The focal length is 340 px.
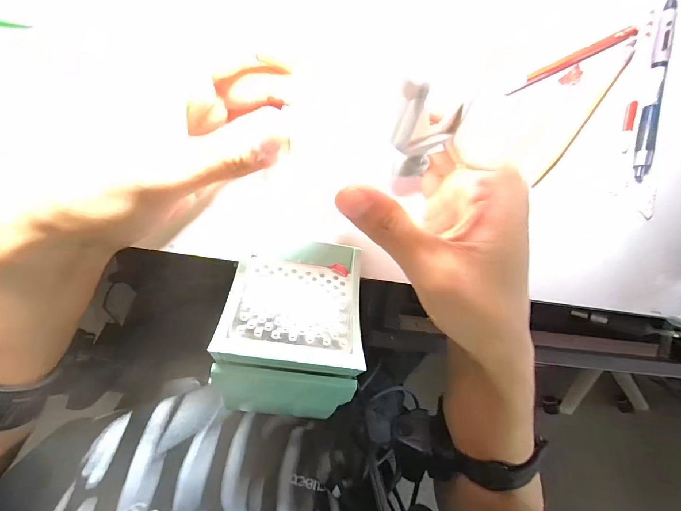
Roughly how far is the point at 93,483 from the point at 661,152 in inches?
23.17

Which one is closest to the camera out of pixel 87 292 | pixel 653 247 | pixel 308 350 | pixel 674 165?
pixel 308 350

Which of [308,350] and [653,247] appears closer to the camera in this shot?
[308,350]

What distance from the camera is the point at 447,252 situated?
158mm

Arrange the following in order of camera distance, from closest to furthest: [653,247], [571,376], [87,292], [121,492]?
[87,292], [121,492], [653,247], [571,376]

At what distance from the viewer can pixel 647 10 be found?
260mm

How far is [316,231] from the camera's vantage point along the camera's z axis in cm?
23.4

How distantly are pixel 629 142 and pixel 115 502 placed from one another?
0.454 metres

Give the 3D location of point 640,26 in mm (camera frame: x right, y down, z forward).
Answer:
(230, -175, 258)

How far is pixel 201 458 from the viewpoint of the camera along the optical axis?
0.911 ft

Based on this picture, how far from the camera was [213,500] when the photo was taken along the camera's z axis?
25.5 cm

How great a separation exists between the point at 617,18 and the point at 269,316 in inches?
13.44

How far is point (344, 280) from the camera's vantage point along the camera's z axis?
0.217 meters

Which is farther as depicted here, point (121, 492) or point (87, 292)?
point (121, 492)

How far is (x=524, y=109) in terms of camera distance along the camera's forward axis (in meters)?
0.251

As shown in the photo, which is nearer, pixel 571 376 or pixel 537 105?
pixel 537 105

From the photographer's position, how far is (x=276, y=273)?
0.690ft

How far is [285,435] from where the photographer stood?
310 millimetres

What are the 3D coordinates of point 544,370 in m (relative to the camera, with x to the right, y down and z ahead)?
(0.770, 0.434, 1.270)

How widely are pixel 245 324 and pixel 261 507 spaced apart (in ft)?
0.628

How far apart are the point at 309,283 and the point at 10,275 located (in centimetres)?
14.5

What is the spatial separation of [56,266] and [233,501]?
0.714 feet

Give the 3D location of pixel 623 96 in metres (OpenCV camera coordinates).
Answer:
(0.220, -0.123, 0.262)
